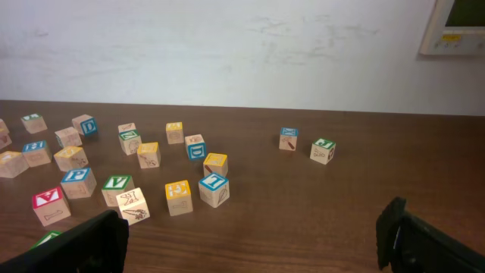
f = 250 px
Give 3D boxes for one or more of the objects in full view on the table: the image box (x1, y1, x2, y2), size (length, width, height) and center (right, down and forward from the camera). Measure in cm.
1. wooden alphabet block: [165, 180, 193, 216]; [3.0, 2.7, 3.2]; [-8.3, 8.2, 32.4] cm
2. wooden alphabet block: [199, 173, 230, 208]; [3.1, 2.9, 3.2]; [-3.8, 7.5, 33.6] cm

